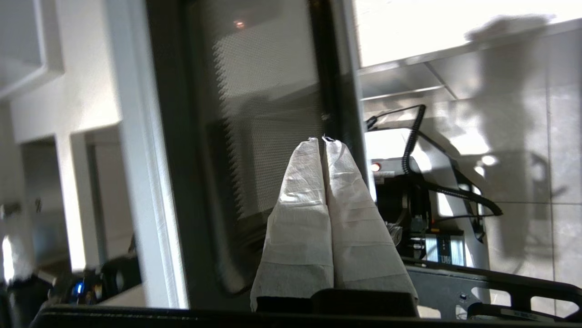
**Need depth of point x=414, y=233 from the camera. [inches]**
37.4 inches

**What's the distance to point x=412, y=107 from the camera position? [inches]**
35.2 inches

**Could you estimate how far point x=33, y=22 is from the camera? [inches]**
31.8 inches

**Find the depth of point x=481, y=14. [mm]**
290 millimetres

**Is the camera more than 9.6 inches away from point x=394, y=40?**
Yep

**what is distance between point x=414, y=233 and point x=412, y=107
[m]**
0.405 metres

